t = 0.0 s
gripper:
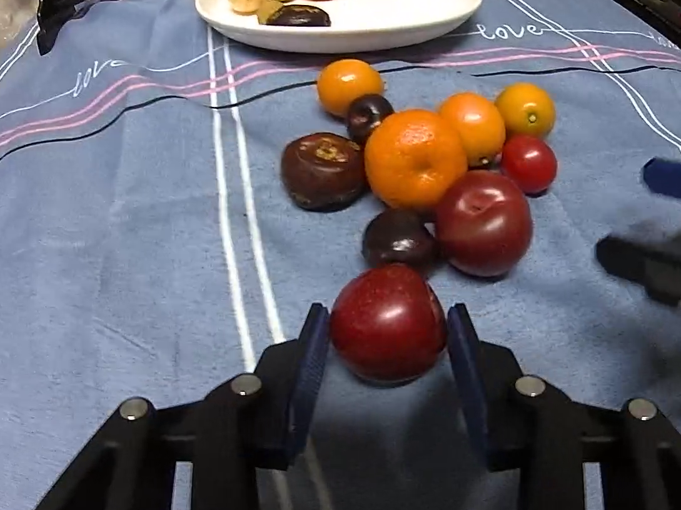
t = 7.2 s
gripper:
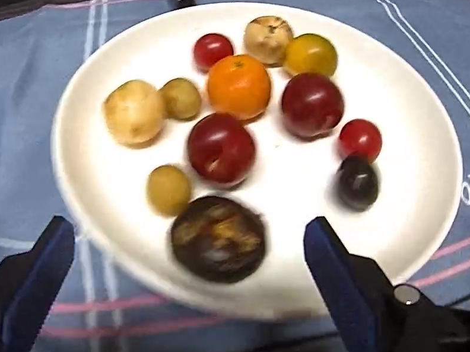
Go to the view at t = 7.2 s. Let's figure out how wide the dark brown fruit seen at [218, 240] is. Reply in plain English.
About 4.3 cm.
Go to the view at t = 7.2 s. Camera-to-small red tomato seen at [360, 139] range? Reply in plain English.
About 19.7 cm.
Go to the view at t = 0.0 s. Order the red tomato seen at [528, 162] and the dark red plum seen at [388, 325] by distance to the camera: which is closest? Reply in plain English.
The dark red plum is the nearer one.
